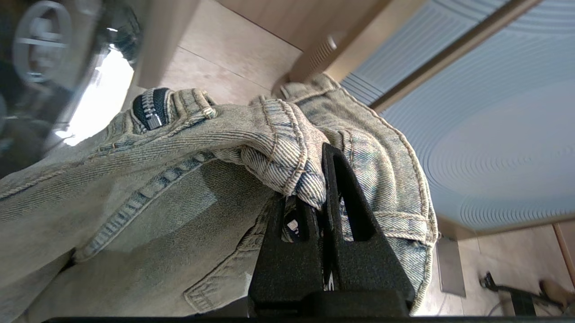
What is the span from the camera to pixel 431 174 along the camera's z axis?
812mm

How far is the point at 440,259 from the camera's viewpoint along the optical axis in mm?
1187

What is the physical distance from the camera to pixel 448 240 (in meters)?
1.251
